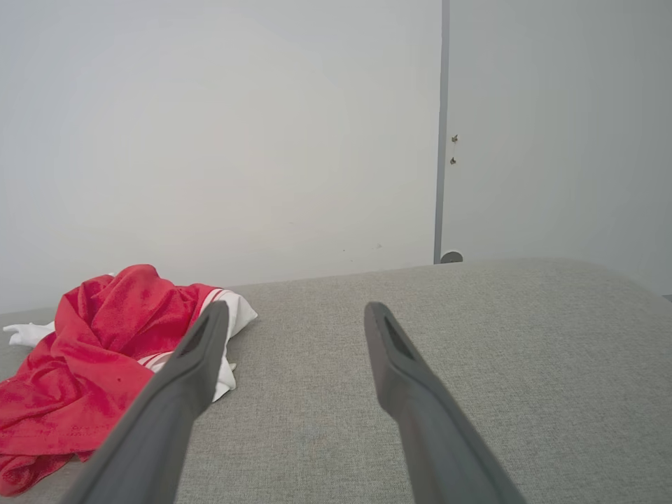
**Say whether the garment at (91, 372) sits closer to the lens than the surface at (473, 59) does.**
yes

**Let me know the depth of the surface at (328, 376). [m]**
0.295

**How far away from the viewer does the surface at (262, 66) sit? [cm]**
54.2

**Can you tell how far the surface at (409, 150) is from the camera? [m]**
0.613

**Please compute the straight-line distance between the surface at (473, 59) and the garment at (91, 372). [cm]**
69.7

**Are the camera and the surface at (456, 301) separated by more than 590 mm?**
no

